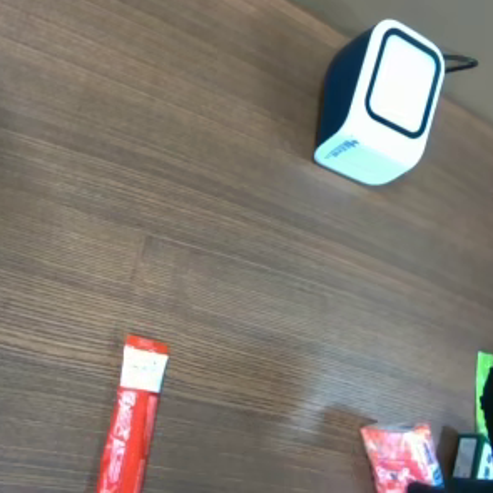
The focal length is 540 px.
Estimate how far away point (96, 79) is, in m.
0.41
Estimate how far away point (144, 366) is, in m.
0.36
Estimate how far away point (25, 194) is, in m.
0.36
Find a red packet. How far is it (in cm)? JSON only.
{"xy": [126, 452], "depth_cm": 34.3}
